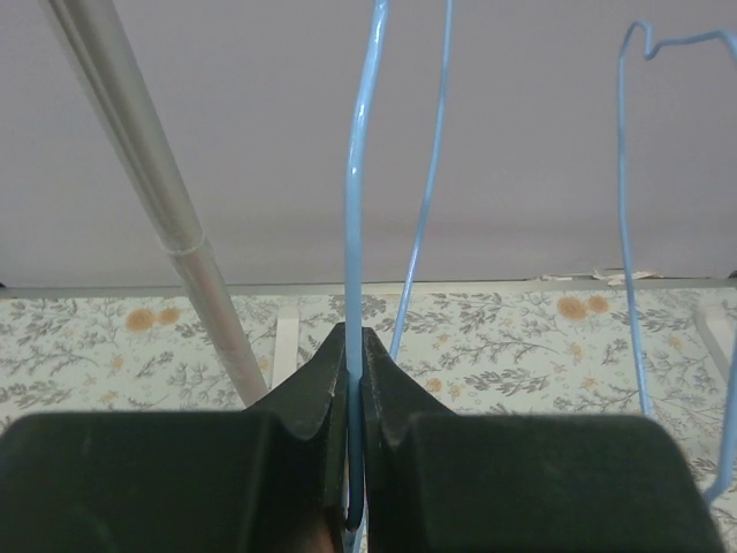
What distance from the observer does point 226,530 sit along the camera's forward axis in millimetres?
29

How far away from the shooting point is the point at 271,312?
64.3 centimetres

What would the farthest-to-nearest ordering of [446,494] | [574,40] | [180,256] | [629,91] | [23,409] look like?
[23,409] → [629,91] → [574,40] → [180,256] → [446,494]

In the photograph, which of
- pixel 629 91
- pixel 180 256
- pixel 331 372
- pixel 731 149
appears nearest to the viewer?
pixel 331 372

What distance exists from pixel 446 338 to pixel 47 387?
0.528 meters

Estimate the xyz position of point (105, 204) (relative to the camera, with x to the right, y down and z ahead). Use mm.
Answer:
(-315, -94, 556)

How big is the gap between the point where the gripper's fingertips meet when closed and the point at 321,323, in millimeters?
488

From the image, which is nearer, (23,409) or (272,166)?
(272,166)

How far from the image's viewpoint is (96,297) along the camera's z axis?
0.663m

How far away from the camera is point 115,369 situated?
59.4 cm

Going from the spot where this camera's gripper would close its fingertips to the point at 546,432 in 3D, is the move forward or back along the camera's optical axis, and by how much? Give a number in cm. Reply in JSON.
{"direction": "back", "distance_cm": 11.7}

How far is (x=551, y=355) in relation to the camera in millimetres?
599

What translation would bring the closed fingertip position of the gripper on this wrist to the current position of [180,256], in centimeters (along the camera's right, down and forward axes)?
(-8.6, -3.0, 7.1)

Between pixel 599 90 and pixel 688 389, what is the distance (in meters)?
0.393

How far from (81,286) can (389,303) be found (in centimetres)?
46.8

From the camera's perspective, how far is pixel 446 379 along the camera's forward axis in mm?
581

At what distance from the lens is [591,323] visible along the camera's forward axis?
0.626 m

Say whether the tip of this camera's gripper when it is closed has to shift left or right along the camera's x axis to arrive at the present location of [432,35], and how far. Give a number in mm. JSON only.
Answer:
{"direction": "right", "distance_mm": 67}

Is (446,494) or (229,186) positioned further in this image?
(229,186)

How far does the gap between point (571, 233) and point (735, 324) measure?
260 mm

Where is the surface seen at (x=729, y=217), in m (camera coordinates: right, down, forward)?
(0.491, -0.084, 0.591)

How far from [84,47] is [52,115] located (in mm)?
407

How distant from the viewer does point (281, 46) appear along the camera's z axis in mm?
407

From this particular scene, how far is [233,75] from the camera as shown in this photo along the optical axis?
0.429m

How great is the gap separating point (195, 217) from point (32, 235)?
0.529m

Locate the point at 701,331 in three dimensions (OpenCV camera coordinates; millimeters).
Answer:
(470, 69, 613)
